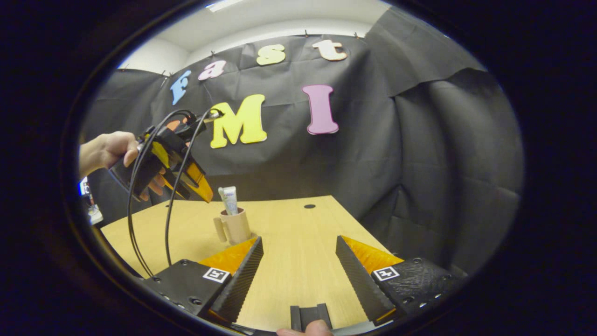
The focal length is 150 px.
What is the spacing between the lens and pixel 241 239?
0.352 metres

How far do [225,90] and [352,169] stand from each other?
37.59 inches

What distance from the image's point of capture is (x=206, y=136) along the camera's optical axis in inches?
29.62

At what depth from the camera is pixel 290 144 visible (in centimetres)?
73.1

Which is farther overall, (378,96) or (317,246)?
(378,96)

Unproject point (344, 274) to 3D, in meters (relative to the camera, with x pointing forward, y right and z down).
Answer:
(0.220, 0.088, 0.226)

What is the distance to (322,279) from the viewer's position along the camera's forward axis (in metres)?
0.214

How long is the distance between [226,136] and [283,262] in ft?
2.523

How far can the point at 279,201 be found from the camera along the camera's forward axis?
77.1 cm

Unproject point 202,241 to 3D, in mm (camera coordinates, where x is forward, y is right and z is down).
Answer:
(350, -304, 244)

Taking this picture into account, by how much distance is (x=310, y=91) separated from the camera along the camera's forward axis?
0.680 metres

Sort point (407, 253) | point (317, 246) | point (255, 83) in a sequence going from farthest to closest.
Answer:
1. point (255, 83)
2. point (407, 253)
3. point (317, 246)

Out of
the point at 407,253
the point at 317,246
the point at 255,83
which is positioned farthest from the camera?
the point at 255,83

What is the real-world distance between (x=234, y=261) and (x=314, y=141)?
69.2 cm

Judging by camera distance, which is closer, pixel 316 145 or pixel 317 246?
pixel 317 246

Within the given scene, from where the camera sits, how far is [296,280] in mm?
219

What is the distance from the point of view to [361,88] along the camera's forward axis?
66.6cm

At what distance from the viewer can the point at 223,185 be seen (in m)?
0.772

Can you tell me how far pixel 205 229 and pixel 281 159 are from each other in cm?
51.2

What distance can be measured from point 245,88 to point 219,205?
803 millimetres

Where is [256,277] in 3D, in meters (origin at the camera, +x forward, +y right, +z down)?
(0.225, -0.089, 0.244)

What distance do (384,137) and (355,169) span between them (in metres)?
0.245

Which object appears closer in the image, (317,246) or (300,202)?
(317,246)
